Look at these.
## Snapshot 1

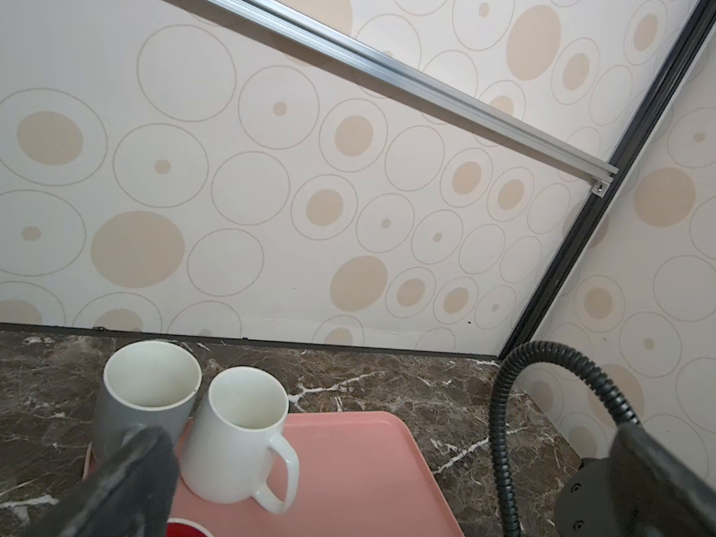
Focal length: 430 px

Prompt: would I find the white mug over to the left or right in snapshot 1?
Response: Left

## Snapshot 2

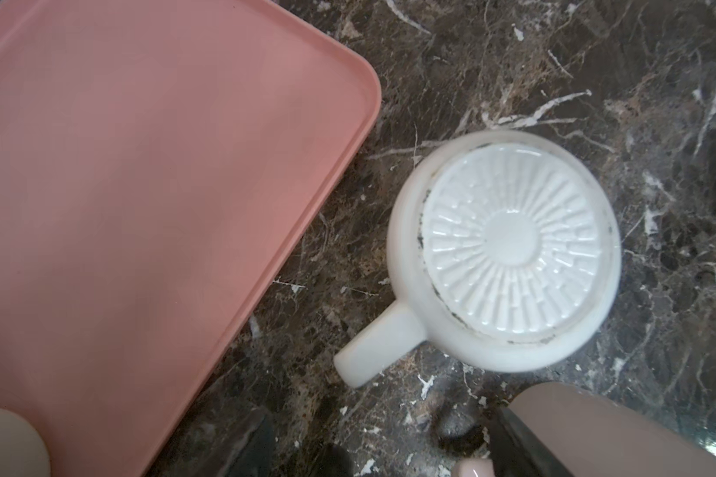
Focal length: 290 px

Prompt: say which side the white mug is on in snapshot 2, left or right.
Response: Right

